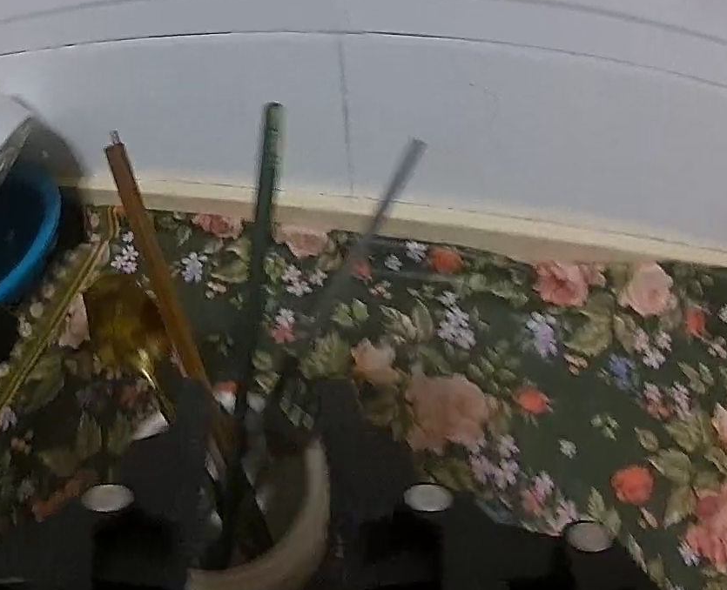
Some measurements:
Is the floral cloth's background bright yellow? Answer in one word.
Green
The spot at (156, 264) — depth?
~202 mm
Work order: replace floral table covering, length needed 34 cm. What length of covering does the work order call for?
The work order calls for 34 cm of covering.
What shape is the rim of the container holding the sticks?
Round
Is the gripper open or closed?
It is open
